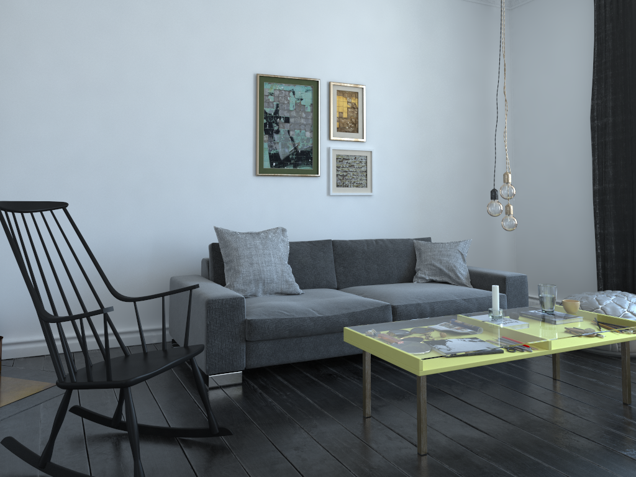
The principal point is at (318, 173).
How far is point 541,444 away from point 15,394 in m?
2.57

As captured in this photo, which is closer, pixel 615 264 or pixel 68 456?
pixel 68 456

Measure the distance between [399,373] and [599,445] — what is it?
1.17 m

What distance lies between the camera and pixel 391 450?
220cm

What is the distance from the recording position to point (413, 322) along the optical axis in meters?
10.5

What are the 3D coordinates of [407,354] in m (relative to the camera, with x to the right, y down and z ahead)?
(0.35, 0.71, 2.15)

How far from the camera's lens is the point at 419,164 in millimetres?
5016

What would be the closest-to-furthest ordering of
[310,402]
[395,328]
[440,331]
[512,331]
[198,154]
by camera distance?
1. [310,402]
2. [198,154]
3. [512,331]
4. [440,331]
5. [395,328]

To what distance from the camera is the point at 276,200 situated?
4.38 m

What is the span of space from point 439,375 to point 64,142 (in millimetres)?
2849

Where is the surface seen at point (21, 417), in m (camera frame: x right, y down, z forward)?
(-1.38, 1.14, 2.54)

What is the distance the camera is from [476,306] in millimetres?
3694

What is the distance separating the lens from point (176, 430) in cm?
232

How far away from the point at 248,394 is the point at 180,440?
0.59 m

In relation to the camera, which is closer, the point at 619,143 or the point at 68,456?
the point at 68,456

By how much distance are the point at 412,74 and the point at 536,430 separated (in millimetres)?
3327

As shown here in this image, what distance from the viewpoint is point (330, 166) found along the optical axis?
4.58m

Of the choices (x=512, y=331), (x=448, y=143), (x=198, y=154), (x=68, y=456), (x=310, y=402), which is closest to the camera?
(x=68, y=456)

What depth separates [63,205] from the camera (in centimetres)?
251

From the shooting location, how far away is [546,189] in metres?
5.15

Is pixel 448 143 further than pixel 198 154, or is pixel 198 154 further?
pixel 448 143

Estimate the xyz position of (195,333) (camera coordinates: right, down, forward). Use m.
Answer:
(-0.70, 0.92, 3.13)

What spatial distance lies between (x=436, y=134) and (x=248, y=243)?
2.33 m
